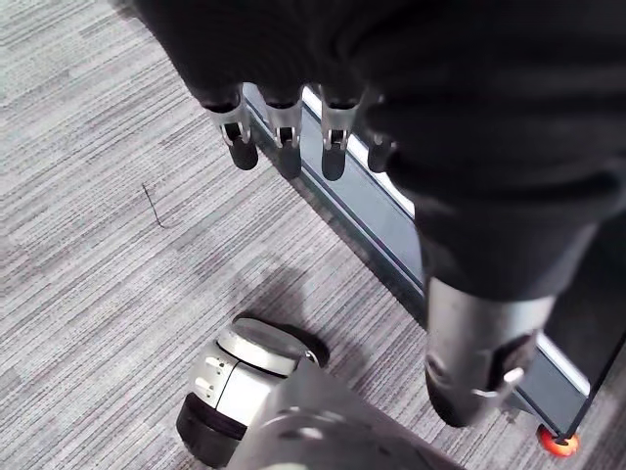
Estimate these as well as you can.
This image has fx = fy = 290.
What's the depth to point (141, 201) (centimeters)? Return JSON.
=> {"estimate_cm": 55.8}
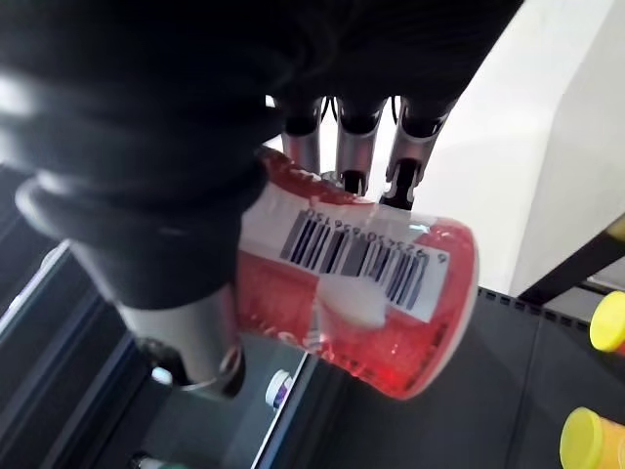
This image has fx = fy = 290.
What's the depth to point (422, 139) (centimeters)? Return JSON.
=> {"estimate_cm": 12.4}
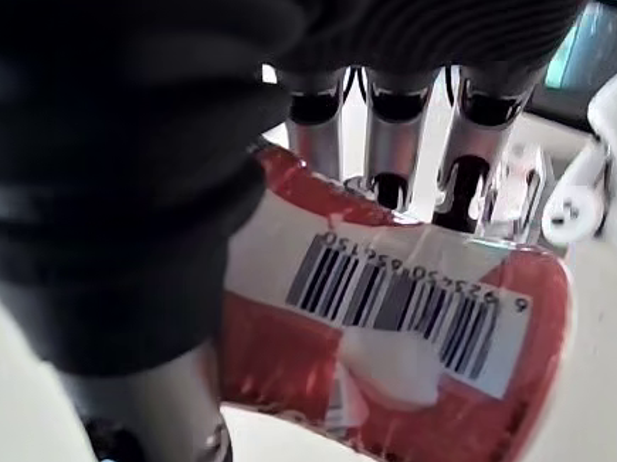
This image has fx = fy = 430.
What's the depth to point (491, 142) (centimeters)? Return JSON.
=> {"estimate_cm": 14.2}
